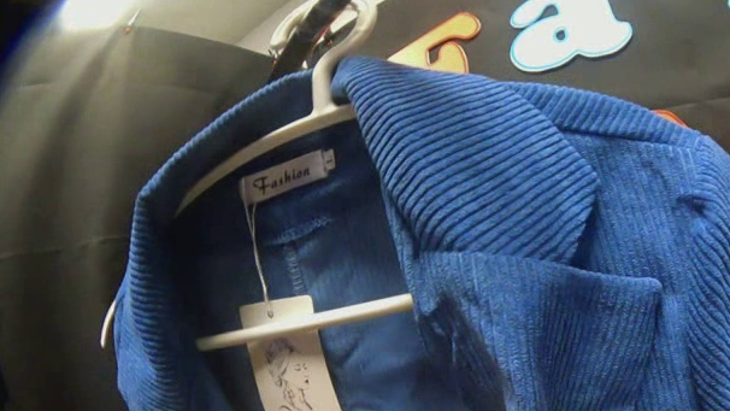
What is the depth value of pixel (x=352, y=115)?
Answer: 17.8 cm
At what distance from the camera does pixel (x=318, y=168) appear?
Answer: 19.5 cm
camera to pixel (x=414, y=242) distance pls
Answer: 13.7 cm
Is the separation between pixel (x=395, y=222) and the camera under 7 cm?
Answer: No
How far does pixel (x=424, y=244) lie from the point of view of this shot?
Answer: 13.0 cm
